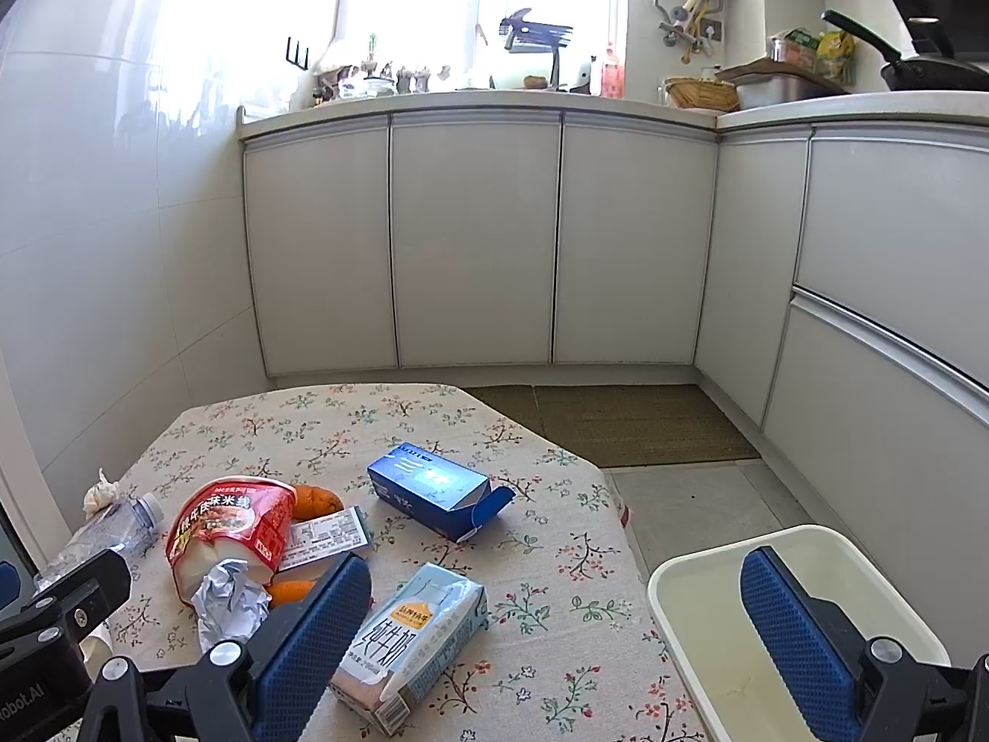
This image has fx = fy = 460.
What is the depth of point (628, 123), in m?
0.916
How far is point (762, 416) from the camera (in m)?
0.924
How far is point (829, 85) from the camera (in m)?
0.635
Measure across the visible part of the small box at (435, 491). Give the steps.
Actual span ≈ 6.0 cm
Edge pixels: (419, 522), (452, 462)
Apparent span = sqrt((452 - 419)^2 + (522 - 462)^2) = 68 px
